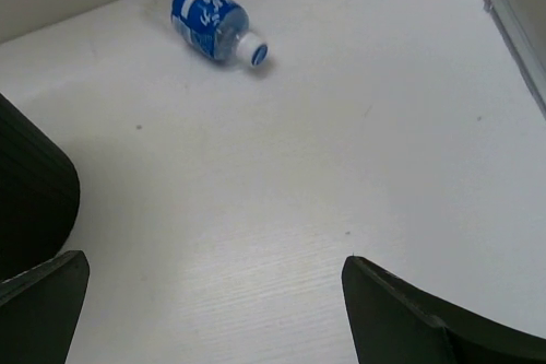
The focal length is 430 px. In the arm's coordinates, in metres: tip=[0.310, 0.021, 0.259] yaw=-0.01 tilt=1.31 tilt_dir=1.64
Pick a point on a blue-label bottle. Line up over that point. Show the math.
Blue-label bottle: pixel (206, 21)
Going straight down, the gripper lands at: (308, 348)
Offset right in the picture ~ -0.076 m
Offset up in the picture ~ 0.328 m
Picture right, in the arm's axes = (cos(yaw), sin(yaw)) = (cos(-0.01), sin(-0.01)) = (1.000, -0.010)
Picture up, in the arm's axes = (-sin(yaw), cos(yaw)) = (0.010, 1.000)
Move = offset right * picture right + offset up * picture up = -0.076 * (1.000, -0.010) + 0.328 * (0.010, 1.000) = (-0.073, 0.329) m
Goal = tip + move = (0.310, 0.021) + (-0.073, 0.329) = (0.237, 0.350) m
Distance to move = sqrt((-0.073)**2 + 0.329**2) = 0.337 m
Already lined up (within 0.02 m)? 0.337 >= 0.02, so no
